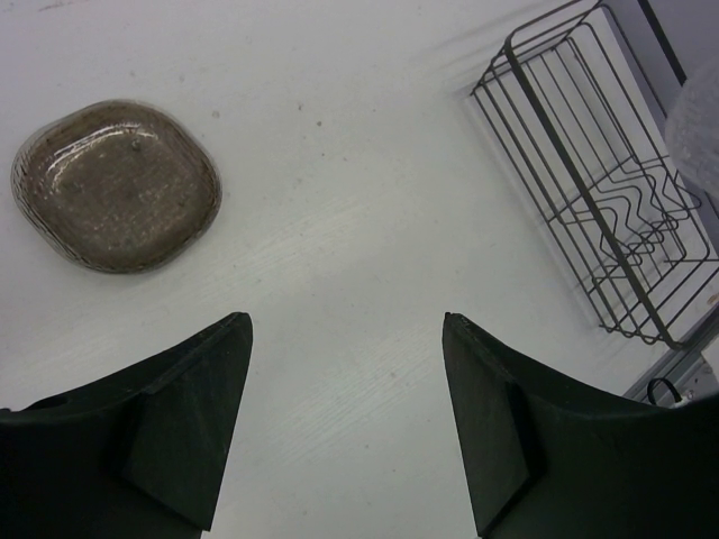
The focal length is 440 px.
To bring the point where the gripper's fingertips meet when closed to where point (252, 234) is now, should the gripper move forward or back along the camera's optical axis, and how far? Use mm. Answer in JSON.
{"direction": "forward", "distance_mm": 284}

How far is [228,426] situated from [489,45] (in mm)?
605

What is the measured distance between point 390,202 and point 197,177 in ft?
0.676

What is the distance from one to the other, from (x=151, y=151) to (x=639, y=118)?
0.665 meters

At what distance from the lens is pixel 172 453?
0.295ft

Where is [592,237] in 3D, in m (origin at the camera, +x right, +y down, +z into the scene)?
(0.317, -0.052, 0.601)

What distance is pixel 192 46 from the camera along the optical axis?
433mm

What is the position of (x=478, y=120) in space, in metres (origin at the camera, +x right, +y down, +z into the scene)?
(0.146, -0.196, 0.555)

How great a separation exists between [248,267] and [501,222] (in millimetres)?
315

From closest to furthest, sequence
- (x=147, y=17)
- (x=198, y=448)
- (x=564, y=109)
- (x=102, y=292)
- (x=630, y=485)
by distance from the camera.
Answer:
(x=630, y=485) < (x=198, y=448) < (x=102, y=292) < (x=147, y=17) < (x=564, y=109)

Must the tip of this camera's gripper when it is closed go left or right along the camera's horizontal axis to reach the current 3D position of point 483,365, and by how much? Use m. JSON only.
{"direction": "right", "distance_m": 0.033}

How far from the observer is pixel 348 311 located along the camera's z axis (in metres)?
0.461

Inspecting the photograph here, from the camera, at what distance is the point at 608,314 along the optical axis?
1.964ft

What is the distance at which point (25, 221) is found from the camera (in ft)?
1.196

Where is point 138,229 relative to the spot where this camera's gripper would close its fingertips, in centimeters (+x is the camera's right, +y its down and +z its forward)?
(-19.1, -5.6, 23.4)

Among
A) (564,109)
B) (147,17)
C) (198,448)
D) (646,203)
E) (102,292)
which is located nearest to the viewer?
(198,448)

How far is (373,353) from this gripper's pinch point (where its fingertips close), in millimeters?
324

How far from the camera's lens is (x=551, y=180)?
58.5 cm

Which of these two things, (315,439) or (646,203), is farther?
(646,203)

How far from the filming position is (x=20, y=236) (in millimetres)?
362

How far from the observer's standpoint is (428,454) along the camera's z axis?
476 mm

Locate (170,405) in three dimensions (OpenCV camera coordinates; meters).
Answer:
(-0.039, 0.027, 0.089)

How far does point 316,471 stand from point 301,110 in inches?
14.62

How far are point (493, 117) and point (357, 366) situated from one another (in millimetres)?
362

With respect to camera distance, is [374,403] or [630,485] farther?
[374,403]

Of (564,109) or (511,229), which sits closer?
(511,229)

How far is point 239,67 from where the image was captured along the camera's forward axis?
1.471ft
